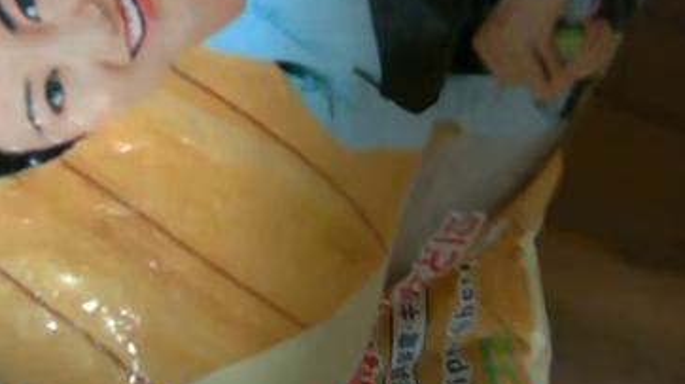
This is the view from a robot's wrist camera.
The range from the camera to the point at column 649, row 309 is 13.0 centimeters.
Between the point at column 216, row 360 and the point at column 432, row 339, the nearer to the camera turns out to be the point at column 216, row 360.
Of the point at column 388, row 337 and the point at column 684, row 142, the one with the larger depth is the point at column 684, row 142.
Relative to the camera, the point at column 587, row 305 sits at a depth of 12.7 centimeters.
